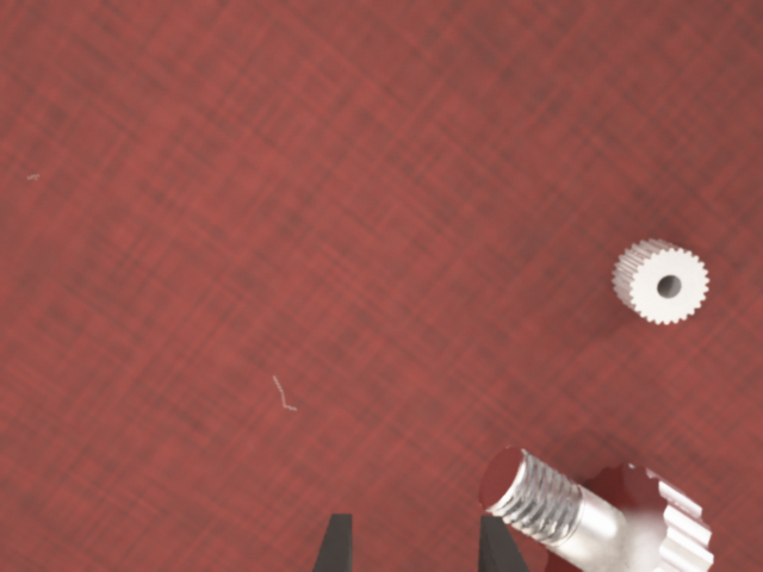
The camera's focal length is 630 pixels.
Tell me whether the bolt near (591, 526) is left or right of the end effector.
right

Tell me whether the gear near (671, 290) is left or right of the end effector.
right

Tell me whether the surface at (594, 325) is left or right of the end effector.
right

Tell me whether the surface at (104, 38) is left or right of the end effector.
left

Tell me whether the surface at (533, 30) is left or right of the end effector.
right

In the direction the fingers point, how far is the bolt near (591, 526) ahead of the jaws? Answer in centimetres. Digits only.
1.2

